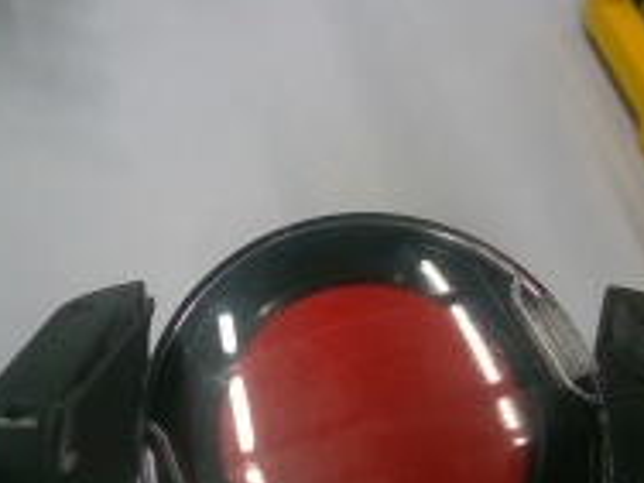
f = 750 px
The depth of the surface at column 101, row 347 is 8.1 cm.
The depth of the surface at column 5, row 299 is 27.4 cm.
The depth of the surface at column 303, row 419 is 8.4 cm.
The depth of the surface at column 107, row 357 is 8.0 cm.
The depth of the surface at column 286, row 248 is 9.2 cm.
